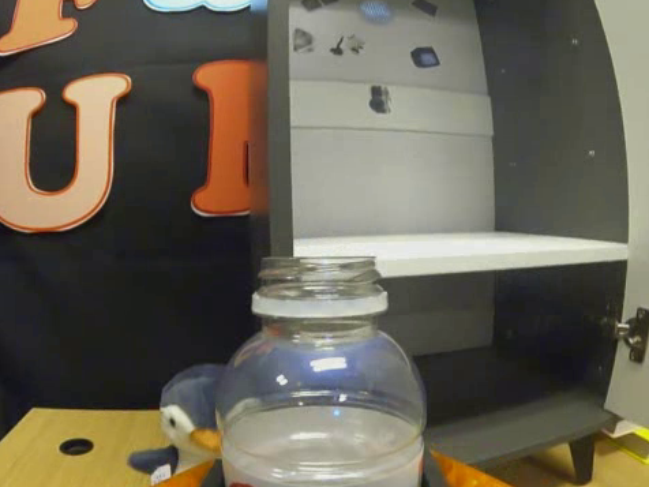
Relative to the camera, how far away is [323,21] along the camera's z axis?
570 mm

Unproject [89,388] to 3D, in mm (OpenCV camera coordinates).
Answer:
(-435, 298, 680)

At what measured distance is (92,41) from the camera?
65.6 cm

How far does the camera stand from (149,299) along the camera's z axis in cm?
69.2

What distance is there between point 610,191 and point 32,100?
90.9 cm

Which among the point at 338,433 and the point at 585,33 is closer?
the point at 338,433

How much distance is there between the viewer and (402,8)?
593 millimetres

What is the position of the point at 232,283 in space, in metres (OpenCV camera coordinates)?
(-0.153, 0.074, 0.707)

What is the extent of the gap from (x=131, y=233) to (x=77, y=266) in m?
0.121

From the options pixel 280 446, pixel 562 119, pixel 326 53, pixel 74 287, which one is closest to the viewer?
pixel 280 446

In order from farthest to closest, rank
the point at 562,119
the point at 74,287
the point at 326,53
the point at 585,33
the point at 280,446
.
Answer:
1. the point at 74,287
2. the point at 326,53
3. the point at 562,119
4. the point at 585,33
5. the point at 280,446

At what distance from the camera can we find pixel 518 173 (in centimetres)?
57.2

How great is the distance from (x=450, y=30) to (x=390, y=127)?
23.5cm

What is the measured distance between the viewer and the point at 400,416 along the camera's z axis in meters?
0.111

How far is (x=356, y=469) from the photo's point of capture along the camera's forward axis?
9.9cm

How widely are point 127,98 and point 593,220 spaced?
74.2 centimetres

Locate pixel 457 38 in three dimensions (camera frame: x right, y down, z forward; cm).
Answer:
(21.4, -37.8, 61.2)

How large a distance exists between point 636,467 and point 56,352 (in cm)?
94.7

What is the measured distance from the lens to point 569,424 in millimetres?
347

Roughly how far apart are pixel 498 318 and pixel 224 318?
1.443ft

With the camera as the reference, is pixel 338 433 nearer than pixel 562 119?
Yes

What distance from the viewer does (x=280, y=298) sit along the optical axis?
4.70 inches
